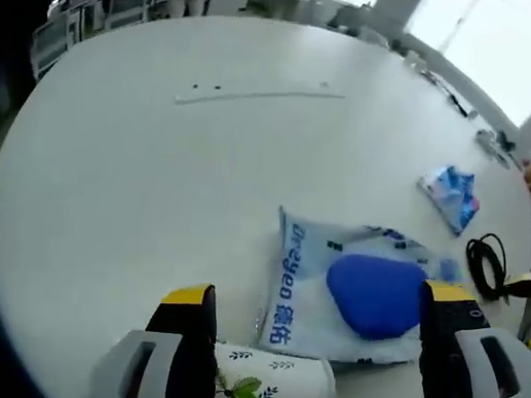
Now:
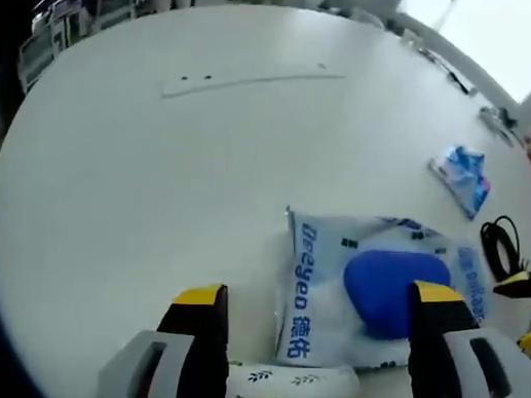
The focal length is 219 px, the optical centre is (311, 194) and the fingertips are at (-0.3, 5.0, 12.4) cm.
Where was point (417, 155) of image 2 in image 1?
[409, 173]
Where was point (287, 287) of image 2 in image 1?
[274, 278]
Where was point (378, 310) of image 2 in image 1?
[359, 309]
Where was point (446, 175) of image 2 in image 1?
[433, 192]
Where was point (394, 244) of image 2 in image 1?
[378, 251]
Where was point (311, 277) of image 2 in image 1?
[297, 271]
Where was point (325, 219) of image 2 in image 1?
[313, 222]
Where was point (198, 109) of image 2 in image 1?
[206, 117]
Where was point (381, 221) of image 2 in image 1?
[366, 229]
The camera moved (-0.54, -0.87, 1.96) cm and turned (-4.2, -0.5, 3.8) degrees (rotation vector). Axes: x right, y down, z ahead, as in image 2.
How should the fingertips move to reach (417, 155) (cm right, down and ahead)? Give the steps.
Same point in image 1: (409, 173)
Lens distortion: too large to triangulate
Depth by eye ~ 27.9 cm
Right of the camera ~ 15.0 cm
Down from the camera ~ -5.4 cm
From the fingertips = (right, down, depth) - fingertips = (15.0, -5.4, 27.9) - (-0.3, 5.0, 12.4) = (15.3, -10.4, 15.5) cm
Between the fingers? no
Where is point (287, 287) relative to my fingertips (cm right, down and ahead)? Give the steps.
Same point in image 1: (274, 278)
Lens distortion: small
Without the rotation = (274, 278) rotated by (4.2, 0.5, -3.8) degrees = (282, 262)
Shift in y = 262 - 287 = -25 px
Pixels from centre = 262 - 194 = 68 px
Depth = (focal length * move down - pixels from centre * move ahead) / shift = (219 * (-0.87) - 68 * 1.96) / (-25) = (-190.53 - 133.28) / (-25) = -323.81 / (-25) = 13.0 cm
Right of the camera ~ -1.5 cm
Down from the camera ~ 5.9 cm
From the fingertips = (right, down, depth) - fingertips = (-1.5, 5.9, 13.0) - (-0.3, 5.0, 12.4) = (-1.2, 0.9, 0.6) cm
Between the fingers? maybe
